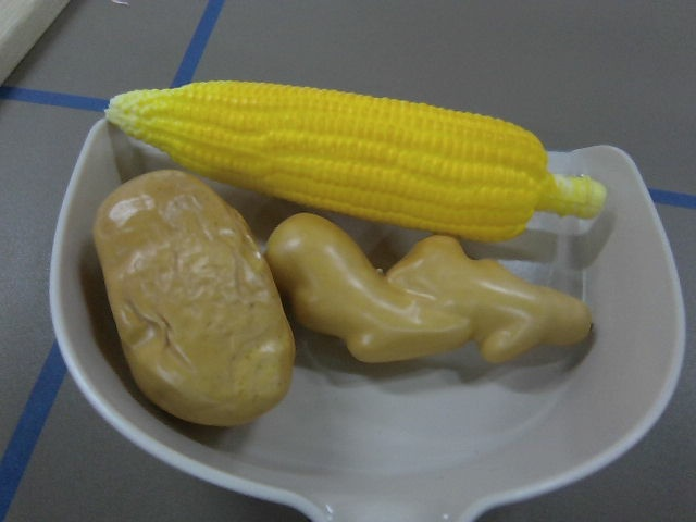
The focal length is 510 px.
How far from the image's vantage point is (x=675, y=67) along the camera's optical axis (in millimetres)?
347

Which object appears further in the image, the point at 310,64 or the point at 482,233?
the point at 310,64

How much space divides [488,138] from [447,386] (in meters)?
0.101

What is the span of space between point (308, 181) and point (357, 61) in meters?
0.154

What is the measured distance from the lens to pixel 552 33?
13.94 inches

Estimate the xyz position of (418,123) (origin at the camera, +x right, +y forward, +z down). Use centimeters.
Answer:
(2.7, 19.9, -5.5)

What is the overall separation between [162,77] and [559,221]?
0.778ft

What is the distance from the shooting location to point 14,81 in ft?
0.944

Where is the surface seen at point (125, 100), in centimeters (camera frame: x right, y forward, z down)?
(-9.0, 20.4, -6.6)

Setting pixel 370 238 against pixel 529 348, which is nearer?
pixel 529 348

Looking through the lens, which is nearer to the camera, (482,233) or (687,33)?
(482,233)

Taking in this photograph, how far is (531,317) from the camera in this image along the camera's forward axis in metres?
0.188

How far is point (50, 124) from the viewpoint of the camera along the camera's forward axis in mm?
275

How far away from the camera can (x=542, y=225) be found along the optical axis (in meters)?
0.248

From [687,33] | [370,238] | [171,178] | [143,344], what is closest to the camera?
[143,344]

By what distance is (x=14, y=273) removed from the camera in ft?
0.753

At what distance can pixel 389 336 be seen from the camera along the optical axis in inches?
7.16

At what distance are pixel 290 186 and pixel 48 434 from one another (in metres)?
0.136

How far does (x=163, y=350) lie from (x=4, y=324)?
0.115 m

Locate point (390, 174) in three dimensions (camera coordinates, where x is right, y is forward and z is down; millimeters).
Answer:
(17, 200, -35)

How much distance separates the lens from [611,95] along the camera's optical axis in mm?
327

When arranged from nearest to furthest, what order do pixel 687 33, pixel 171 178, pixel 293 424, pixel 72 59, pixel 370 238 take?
pixel 171 178 → pixel 293 424 → pixel 370 238 → pixel 72 59 → pixel 687 33
